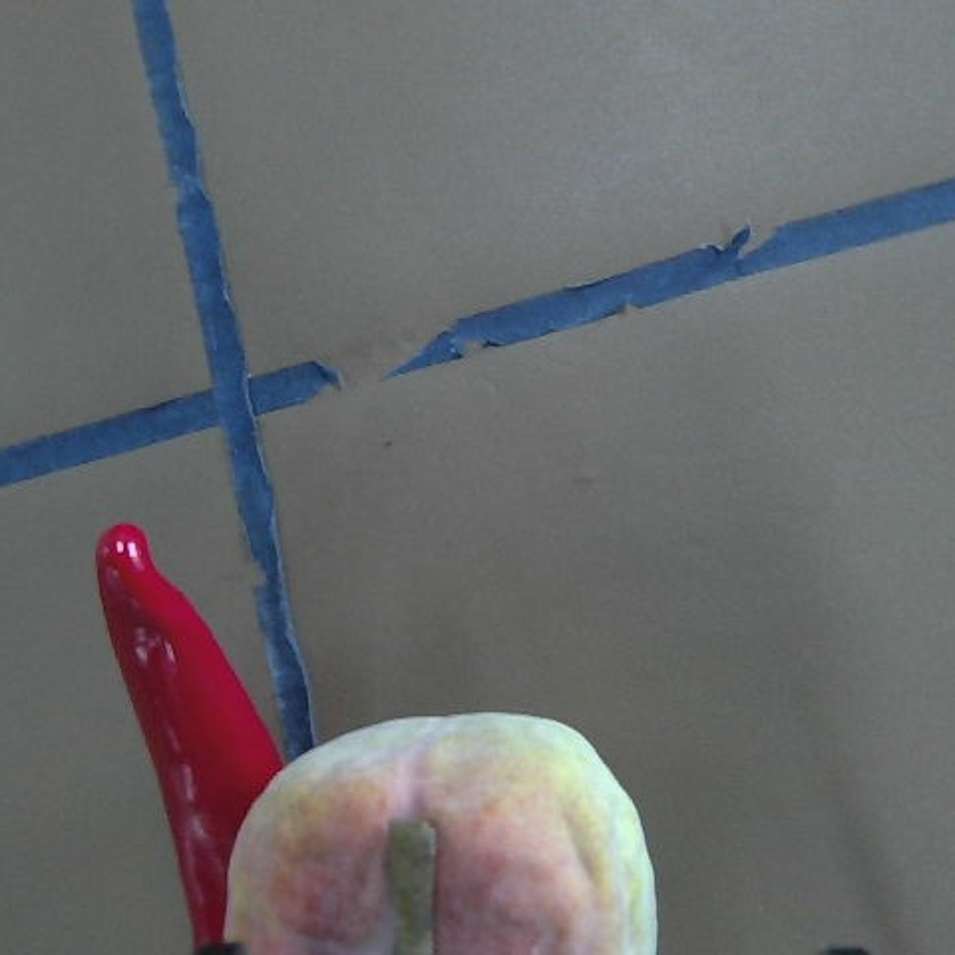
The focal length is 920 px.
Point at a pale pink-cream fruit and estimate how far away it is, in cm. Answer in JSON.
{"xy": [546, 874], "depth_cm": 14.4}
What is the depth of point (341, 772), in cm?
15.9
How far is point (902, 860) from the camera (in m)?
0.20
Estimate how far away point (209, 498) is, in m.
0.23
